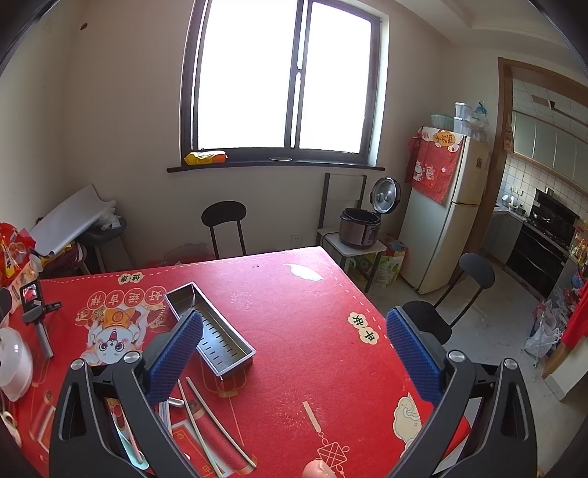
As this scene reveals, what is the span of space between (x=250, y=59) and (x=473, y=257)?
175.0 cm

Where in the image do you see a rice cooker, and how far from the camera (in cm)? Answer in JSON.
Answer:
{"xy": [360, 224], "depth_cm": 140.1}

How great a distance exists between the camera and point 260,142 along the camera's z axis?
142.0 centimetres

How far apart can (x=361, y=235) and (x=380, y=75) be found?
133.4cm

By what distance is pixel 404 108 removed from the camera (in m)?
1.464

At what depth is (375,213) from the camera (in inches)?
61.17

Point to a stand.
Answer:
(35, 305)

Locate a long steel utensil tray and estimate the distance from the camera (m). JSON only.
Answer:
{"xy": [210, 331], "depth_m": 0.493}

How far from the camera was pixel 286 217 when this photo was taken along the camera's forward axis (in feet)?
5.280

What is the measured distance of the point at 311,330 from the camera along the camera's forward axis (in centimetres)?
52.8

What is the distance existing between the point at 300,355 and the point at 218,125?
54.06 inches

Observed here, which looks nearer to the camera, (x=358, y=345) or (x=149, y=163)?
(x=358, y=345)

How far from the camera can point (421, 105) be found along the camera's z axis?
1465 millimetres

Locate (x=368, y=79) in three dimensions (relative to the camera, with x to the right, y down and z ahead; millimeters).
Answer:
(617, -1329, 1394)

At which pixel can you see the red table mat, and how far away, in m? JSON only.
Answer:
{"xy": [301, 324], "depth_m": 0.543}

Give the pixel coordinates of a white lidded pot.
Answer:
(13, 357)

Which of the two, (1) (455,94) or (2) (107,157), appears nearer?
(2) (107,157)

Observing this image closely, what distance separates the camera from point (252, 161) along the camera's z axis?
1.305 meters

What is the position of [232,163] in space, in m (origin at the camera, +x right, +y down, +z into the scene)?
(-0.361, -0.483, 1.261)

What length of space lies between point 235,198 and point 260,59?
0.971 meters

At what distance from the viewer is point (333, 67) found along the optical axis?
4.191ft

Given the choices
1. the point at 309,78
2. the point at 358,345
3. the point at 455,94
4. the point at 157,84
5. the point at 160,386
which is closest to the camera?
the point at 160,386
